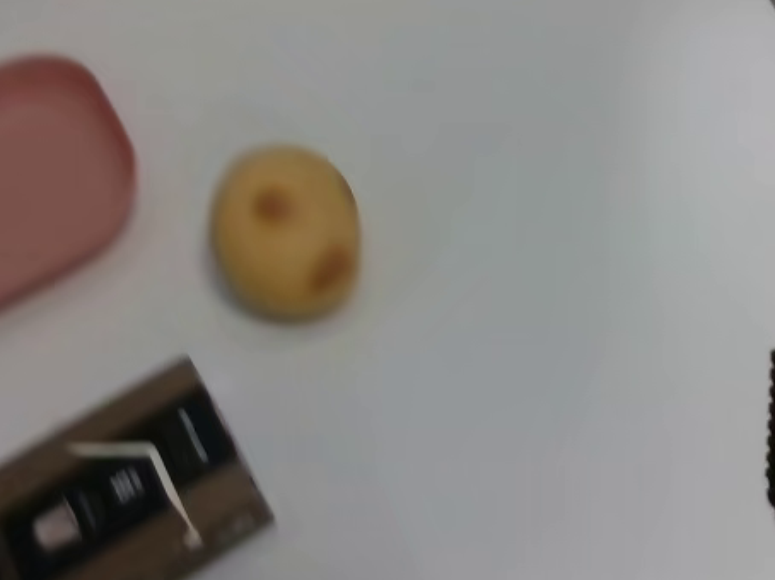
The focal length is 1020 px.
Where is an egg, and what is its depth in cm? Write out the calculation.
Position in the image: (284, 232)
Endpoints: (285, 145), (285, 321)
Span in the image = 321 − 145 = 176 px
True span ≈ 7.0 cm
Depth = focal length × true span / span in the image = 1020 × 7.0 / 176 = 40.6 cm
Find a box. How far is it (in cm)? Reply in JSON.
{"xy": [108, 507], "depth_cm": 34.2}
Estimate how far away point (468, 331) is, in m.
0.409
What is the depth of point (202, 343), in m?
0.412
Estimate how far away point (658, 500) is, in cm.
36.5
